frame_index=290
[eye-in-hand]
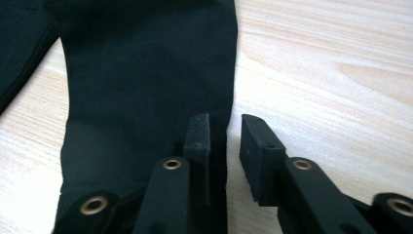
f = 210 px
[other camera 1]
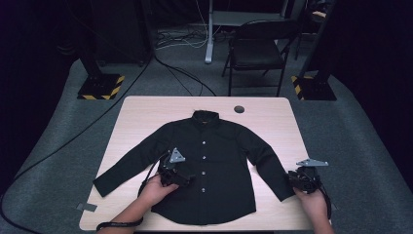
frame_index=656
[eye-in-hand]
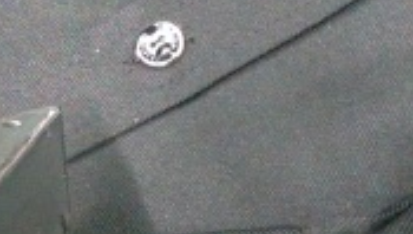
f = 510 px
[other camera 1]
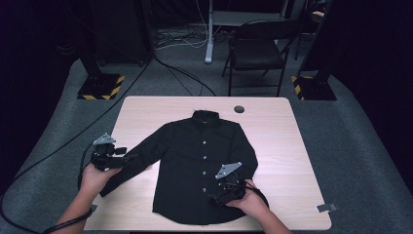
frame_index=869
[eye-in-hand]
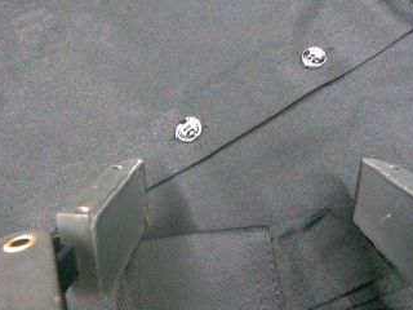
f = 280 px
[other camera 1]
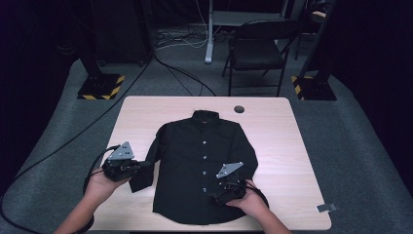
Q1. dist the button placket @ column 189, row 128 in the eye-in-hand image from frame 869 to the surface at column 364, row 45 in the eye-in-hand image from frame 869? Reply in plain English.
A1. Close to 8.7 centimeters.

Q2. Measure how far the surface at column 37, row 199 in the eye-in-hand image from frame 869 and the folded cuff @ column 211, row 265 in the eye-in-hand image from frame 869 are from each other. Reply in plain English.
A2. Roughly 7.6 centimeters.

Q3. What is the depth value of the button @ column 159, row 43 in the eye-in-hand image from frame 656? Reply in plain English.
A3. The camera is 11.7 centimeters from the button @ column 159, row 43 in the eye-in-hand image from frame 656.

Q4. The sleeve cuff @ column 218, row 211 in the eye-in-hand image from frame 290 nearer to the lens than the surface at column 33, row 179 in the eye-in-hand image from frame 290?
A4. Yes.

